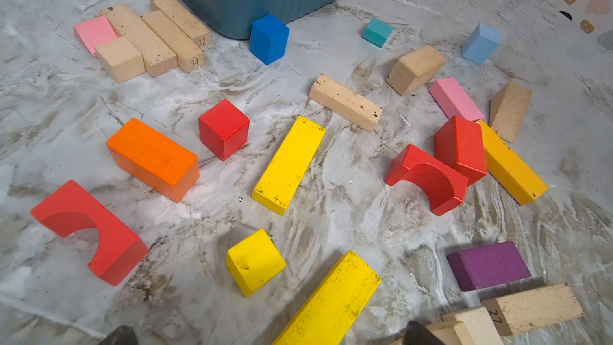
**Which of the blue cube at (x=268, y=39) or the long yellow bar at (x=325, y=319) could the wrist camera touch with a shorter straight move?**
the long yellow bar

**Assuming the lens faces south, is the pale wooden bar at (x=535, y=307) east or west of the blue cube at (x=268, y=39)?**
west

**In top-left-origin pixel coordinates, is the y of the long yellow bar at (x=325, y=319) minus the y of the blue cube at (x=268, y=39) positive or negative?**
positive

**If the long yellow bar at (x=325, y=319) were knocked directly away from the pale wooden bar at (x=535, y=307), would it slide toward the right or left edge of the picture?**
left

